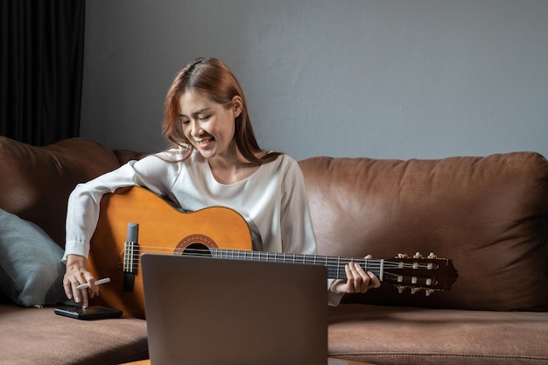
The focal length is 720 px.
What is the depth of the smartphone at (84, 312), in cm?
182.6
